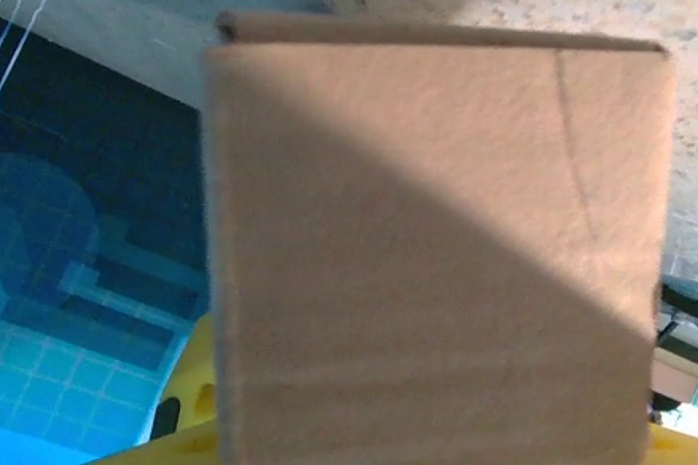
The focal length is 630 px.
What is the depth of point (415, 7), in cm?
13.2
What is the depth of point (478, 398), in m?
0.06
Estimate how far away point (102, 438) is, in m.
0.70
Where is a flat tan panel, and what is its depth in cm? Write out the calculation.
Location: (434, 301)
Endpoints: (213, 298), (654, 311)
Apparent size = sqrt((654 - 213)**2 + (311 - 298)**2) = 441 px
Actual size ~ 4.2 cm
Depth = focal length * actual size / apparent size = 630 * 4.2 / 441 = 6.0 cm
